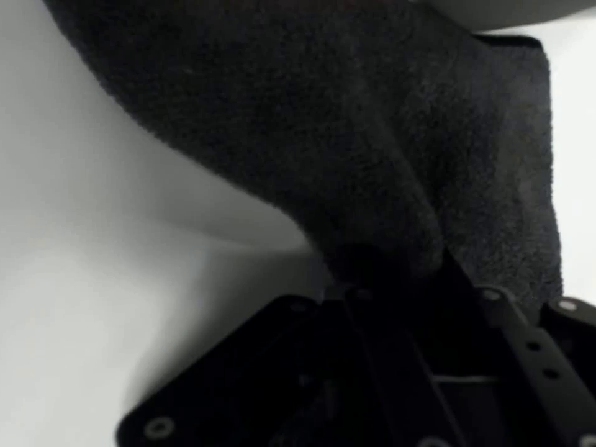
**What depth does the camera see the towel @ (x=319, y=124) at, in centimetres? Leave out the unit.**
13.2

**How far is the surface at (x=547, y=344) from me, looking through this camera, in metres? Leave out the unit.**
0.096

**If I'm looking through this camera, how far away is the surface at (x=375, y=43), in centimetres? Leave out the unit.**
14.4

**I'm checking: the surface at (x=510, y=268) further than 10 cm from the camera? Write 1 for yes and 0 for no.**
1

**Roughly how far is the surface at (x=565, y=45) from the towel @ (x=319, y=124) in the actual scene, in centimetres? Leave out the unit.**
13.1

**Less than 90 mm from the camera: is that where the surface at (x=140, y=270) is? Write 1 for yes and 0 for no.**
0

